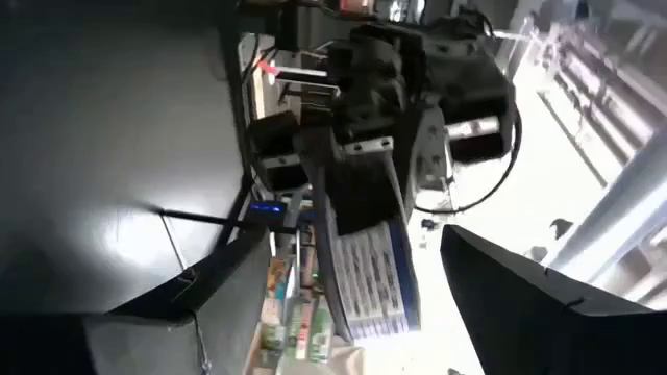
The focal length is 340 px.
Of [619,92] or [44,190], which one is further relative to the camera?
[619,92]

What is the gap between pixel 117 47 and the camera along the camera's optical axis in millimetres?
319

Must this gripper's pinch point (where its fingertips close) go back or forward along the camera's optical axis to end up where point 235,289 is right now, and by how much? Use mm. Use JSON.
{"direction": "back", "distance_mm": 34}

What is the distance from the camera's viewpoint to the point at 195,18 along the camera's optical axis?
461mm

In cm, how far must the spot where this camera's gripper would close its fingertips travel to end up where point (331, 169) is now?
9.1

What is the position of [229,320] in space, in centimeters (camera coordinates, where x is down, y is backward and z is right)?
(2.9, -7.3, -2.2)

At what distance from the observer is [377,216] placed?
16.9cm

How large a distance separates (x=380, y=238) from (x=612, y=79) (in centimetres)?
331.5

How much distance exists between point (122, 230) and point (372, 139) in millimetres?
296

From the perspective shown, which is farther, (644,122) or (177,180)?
(644,122)

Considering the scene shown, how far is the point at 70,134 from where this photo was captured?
0.910ft

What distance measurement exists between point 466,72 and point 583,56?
346.9 cm

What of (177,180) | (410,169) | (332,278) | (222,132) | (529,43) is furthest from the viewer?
(529,43)

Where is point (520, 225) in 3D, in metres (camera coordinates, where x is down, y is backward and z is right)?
(0.380, -3.233, 1.795)

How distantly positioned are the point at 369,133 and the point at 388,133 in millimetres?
13

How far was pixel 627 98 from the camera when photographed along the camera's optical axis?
2421mm

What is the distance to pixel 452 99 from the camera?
245mm

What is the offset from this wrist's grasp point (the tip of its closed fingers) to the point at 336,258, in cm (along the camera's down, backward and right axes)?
(1.7, -5.5, -0.9)

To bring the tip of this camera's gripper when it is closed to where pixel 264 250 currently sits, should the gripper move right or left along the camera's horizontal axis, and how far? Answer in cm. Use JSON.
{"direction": "left", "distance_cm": 3.0}

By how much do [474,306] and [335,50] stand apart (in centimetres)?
28.7

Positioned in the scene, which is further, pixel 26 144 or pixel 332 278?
pixel 26 144

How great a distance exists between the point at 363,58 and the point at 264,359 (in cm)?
35.9

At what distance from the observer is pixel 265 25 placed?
0.560 metres

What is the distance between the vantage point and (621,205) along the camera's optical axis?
1863 millimetres

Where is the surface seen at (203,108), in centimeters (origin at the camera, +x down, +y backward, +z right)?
(-11.9, -52.7, -20.0)

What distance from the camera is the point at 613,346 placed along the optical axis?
1.97 inches

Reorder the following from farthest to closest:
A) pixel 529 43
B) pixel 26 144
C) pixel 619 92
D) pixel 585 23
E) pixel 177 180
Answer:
pixel 529 43
pixel 585 23
pixel 619 92
pixel 177 180
pixel 26 144
